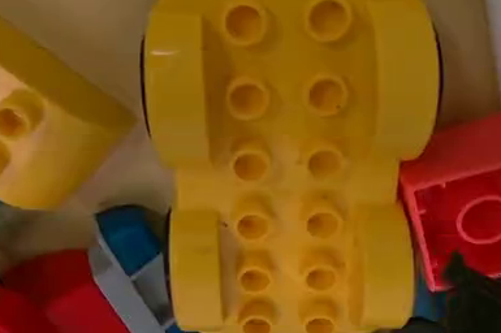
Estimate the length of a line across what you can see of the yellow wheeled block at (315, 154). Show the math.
Real span ≈ 5.3 cm
Edge pixels: (168, 164), (421, 147)
Span in pixels = √((421 - 168)² + (164 - 147)²) = 254 px
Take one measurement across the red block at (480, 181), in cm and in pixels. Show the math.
Real span ≈ 3.7 cm
Edge pixels: (469, 124), (500, 274)
Span in pixels = √((500 - 469)² + (274 - 124)²) = 153 px
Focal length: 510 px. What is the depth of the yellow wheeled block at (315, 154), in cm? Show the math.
Distance = focal length · real span / span in pixels = 510 · 5.3 / 254 = 10.6 cm
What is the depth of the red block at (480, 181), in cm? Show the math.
Distance = focal length · real span / span in pixels = 510 · 3.7 / 153 = 12.3 cm
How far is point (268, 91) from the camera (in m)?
0.106
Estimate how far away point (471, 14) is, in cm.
12.0
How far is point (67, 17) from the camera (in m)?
0.125
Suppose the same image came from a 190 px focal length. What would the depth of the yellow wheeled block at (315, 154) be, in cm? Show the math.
Distance = focal length · real span / span in pixels = 190 · 5.3 / 254 = 4.0 cm
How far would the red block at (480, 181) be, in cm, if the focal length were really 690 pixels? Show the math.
Distance = focal length · real span / span in pixels = 690 · 3.7 / 153 = 16.7 cm
